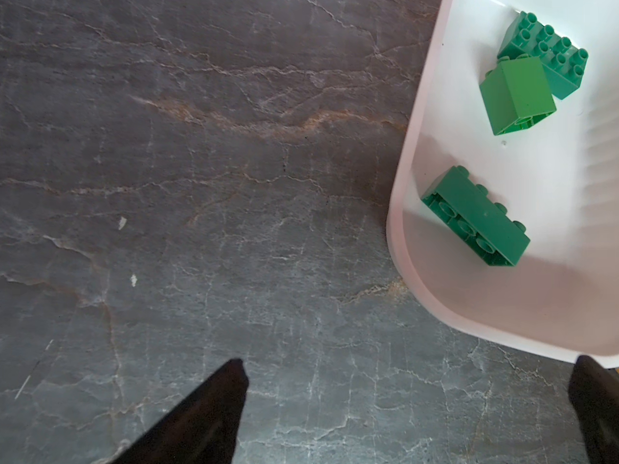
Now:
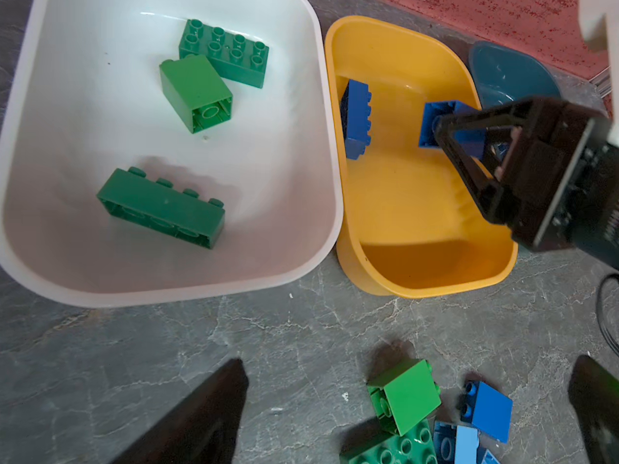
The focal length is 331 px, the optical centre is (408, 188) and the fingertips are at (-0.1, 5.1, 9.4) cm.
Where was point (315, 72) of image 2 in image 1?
out of view
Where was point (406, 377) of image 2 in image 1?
out of view
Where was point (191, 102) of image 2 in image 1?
[521, 110]
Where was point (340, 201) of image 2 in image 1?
out of view
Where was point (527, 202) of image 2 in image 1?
out of view
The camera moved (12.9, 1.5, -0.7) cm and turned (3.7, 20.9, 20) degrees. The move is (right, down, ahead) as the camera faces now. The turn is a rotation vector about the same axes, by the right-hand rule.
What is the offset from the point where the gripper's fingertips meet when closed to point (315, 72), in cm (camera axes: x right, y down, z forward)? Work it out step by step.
Match in image 1: out of view, so can't triangulate
Depth ≈ 26.8 cm
Right of the camera ≈ -7.5 cm
Down from the camera ≈ -8.8 cm
Offset = (right, down, depth) − fingertips = (-7.5, -8.8, 26.8) − (-0.1, 5.1, 9.4) = (-7.4, -13.9, 17.4) cm
Between the fingers? no
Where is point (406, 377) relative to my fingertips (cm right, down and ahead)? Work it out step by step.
Match in image 1: out of view, so can't triangulate
Depth ≈ 24.1 cm
Right of the camera ≈ -0.1 cm
Down from the camera ≈ 12.9 cm
Offset = (right, down, depth) − fingertips = (-0.1, 12.9, 24.1) − (-0.1, 5.1, 9.4) = (0.0, 7.8, 14.7) cm
Between the fingers? no
